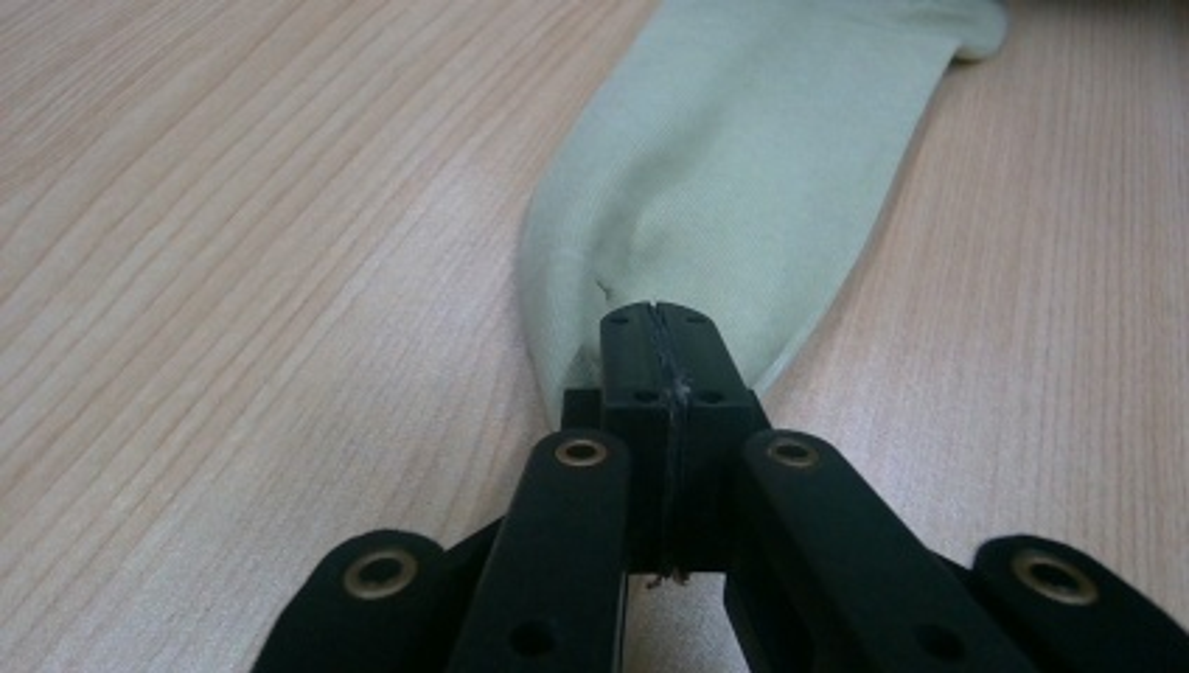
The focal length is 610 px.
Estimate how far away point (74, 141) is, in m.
0.139
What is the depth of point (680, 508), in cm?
7.7
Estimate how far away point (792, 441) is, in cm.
7.4
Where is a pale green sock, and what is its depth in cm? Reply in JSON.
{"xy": [708, 200], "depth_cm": 12.6}
